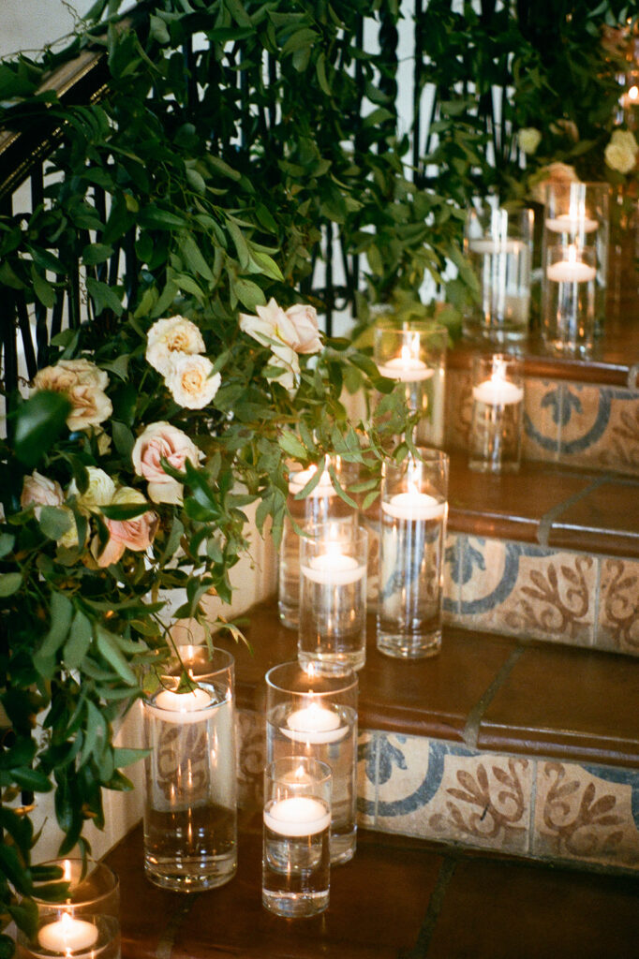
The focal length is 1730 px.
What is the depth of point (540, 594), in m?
2.34
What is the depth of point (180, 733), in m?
1.99
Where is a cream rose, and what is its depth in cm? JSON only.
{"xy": [284, 335], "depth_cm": 180.2}
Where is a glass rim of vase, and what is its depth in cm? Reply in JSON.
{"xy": [312, 679], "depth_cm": 205.0}
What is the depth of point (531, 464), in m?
2.63
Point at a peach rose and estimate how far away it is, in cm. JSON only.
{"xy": [168, 450], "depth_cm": 172.4}
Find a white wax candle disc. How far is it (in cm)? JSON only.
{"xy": [297, 816], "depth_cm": 193.6}
